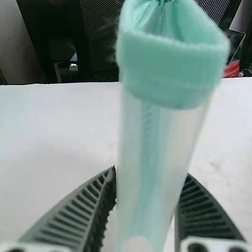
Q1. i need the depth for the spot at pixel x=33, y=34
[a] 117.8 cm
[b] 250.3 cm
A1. a

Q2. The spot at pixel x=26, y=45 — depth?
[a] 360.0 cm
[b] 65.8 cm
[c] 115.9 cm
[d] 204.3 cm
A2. c

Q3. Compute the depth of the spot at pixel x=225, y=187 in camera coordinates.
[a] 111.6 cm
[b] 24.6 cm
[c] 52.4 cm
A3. b

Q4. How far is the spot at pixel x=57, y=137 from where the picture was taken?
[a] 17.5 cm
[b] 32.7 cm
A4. b

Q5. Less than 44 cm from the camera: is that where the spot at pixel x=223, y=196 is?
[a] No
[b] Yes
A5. b

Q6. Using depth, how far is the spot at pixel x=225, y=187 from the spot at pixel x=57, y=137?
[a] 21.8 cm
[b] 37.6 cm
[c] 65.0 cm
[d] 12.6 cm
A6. a

